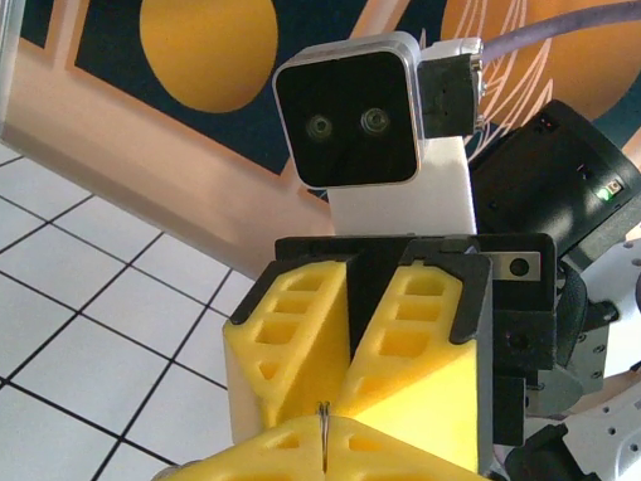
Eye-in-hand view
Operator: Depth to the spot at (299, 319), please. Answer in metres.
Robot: 0.128 m
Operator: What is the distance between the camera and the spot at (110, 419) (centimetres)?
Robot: 39.6 cm
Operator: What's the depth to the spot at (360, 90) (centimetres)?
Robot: 15.3 cm
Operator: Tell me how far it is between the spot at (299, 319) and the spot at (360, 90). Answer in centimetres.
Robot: 7.3 cm
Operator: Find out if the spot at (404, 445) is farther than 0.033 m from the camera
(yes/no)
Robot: Yes
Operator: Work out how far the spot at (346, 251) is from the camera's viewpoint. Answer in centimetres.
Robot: 17.2 cm
